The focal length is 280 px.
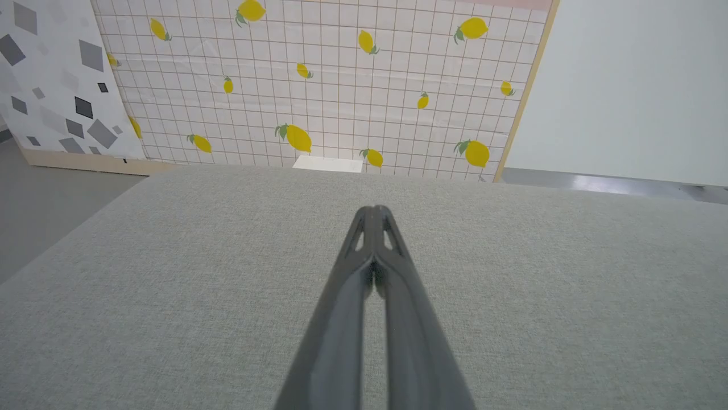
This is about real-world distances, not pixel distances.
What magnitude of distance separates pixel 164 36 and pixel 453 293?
1017mm

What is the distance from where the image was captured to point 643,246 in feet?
1.01

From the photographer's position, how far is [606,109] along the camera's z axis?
0.97 meters

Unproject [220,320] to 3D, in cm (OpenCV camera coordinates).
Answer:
(-11.1, 10.0, 21.7)

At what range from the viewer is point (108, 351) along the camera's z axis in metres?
0.19

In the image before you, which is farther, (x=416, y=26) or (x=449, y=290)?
(x=416, y=26)

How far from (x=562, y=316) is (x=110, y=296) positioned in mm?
383

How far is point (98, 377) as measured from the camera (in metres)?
0.18

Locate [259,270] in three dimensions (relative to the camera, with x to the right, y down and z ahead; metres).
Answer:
(-0.096, 0.072, 0.260)

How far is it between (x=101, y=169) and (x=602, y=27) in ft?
6.13

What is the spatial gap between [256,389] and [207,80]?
925 millimetres

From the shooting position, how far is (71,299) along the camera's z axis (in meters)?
0.23

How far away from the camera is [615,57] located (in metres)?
0.88

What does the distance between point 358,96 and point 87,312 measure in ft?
2.55

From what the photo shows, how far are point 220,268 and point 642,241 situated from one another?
47.2cm

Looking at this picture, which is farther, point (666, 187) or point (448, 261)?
point (666, 187)

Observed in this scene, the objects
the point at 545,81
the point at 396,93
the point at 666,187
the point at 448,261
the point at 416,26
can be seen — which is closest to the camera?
the point at 448,261

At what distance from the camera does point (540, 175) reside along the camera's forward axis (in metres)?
1.14

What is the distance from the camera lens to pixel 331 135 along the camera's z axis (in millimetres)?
928

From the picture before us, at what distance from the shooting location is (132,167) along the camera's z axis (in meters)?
1.06

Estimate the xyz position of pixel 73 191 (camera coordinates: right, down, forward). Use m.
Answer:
(-1.079, -0.010, 1.001)

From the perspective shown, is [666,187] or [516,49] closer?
[516,49]

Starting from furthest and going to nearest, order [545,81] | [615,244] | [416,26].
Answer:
[545,81] > [416,26] > [615,244]
